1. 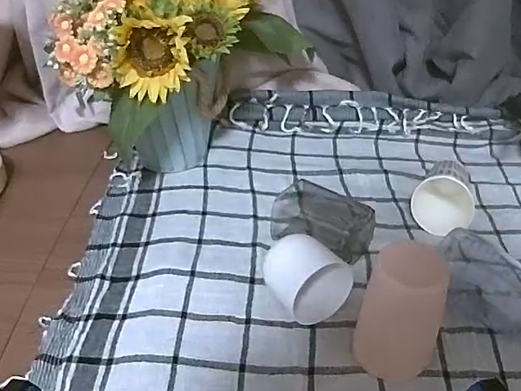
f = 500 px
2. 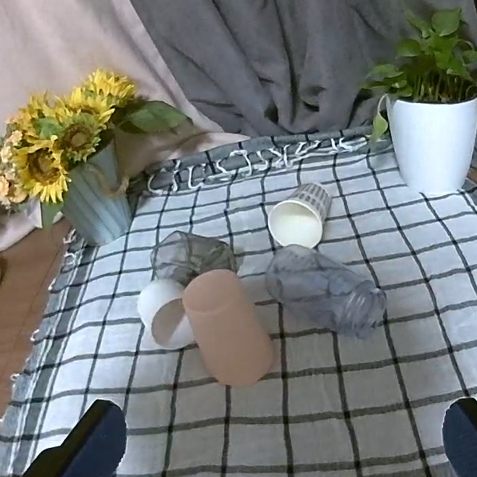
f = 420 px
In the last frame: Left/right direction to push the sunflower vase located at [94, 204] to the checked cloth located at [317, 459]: right.
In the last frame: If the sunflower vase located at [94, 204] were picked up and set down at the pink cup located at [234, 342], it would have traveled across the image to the right.
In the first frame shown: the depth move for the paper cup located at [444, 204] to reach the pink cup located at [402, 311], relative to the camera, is closer
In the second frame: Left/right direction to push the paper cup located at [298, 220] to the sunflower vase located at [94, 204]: left.
